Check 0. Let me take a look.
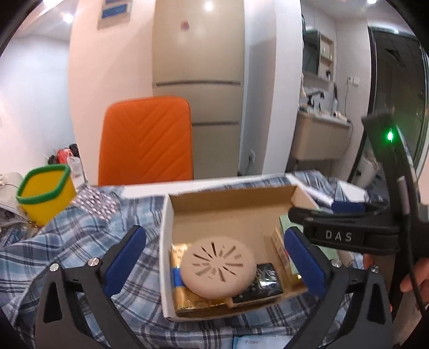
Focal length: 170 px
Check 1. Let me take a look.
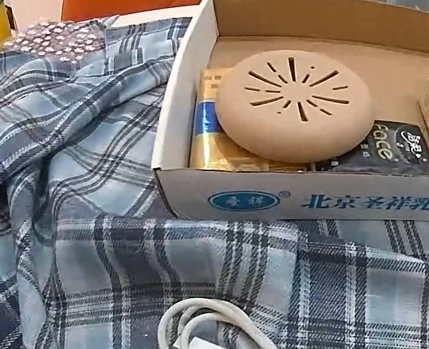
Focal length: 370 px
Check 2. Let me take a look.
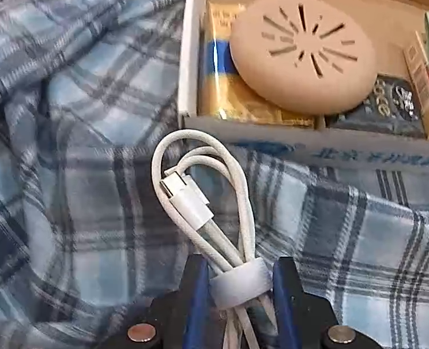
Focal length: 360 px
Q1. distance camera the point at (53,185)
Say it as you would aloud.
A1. One hundred fifty-six millimetres

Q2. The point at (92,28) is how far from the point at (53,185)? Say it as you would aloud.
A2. One hundred nine millimetres

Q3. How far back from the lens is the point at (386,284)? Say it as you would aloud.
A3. One hundred fifty millimetres

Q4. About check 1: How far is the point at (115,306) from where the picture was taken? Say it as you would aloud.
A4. One hundred fifty-seven millimetres

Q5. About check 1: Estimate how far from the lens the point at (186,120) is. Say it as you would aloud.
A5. One hundred ninety-eight millimetres

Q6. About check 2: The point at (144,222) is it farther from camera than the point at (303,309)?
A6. Yes

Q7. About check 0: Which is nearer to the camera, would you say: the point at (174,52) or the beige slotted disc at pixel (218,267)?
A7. The beige slotted disc at pixel (218,267)

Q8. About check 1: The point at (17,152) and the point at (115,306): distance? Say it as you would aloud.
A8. One hundred nine millimetres

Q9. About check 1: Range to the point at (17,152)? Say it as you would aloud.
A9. One hundred ninety-three millimetres

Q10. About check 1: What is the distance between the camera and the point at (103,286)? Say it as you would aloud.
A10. One hundred sixty-two millimetres

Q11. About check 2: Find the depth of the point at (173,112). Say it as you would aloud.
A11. One hundred ninety-six millimetres

